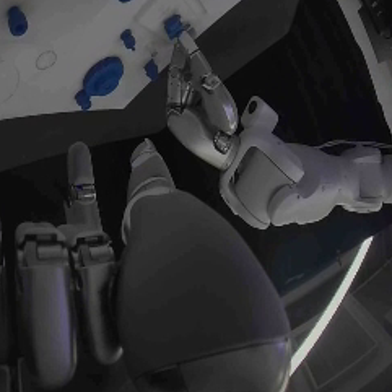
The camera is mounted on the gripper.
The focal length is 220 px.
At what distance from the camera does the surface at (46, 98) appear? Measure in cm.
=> I'd say 22.2 cm.
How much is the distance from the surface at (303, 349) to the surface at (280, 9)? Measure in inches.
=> That's roughly 60.3 in.
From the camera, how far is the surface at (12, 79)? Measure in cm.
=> Estimated at 15.1 cm.
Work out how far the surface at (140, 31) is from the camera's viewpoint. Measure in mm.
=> I'd say 244 mm.
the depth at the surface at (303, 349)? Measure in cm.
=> The surface at (303, 349) sits about 130.8 cm away.
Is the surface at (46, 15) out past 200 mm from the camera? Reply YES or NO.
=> NO
